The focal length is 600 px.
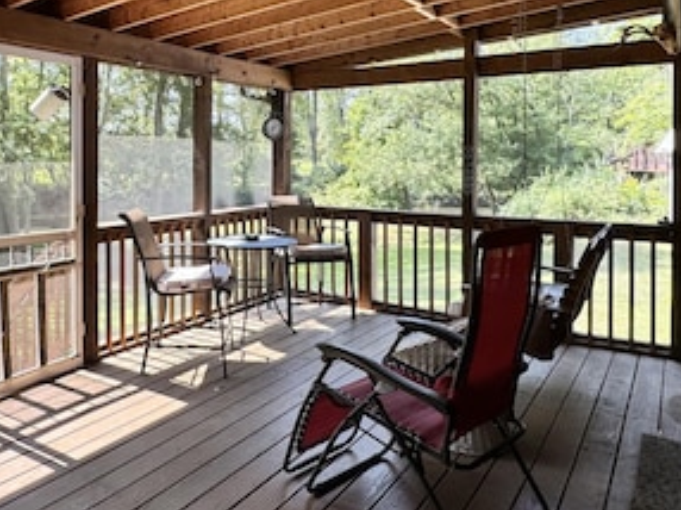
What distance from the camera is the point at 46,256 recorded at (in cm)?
394

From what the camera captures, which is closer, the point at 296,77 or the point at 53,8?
the point at 53,8

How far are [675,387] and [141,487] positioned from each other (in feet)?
11.7

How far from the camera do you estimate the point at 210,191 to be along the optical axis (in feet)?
18.0

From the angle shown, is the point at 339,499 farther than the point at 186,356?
No

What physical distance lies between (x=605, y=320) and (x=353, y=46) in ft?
10.7

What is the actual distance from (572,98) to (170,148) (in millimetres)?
4140

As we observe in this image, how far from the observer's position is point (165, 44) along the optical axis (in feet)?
15.2

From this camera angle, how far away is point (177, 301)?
528cm

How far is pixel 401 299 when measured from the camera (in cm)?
620

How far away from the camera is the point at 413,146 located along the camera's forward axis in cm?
720

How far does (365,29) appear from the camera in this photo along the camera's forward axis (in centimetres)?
528

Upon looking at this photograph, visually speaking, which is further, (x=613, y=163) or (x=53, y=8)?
(x=613, y=163)

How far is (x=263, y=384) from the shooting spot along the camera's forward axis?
161 inches

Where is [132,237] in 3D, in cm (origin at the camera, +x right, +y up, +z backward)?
(-155, 14, -424)

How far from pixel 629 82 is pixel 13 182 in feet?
18.7

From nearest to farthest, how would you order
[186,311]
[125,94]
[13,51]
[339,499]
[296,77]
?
[339,499], [13,51], [125,94], [186,311], [296,77]

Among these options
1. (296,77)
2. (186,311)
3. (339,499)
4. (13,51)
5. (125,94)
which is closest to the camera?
(339,499)

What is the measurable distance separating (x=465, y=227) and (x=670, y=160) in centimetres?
155

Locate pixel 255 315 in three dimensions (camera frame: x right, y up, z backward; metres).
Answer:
(-0.86, -0.54, -5.80)

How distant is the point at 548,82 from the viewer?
6795 millimetres

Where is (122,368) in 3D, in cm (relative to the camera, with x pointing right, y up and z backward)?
(-161, -81, -429)

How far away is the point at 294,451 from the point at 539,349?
5.08 ft
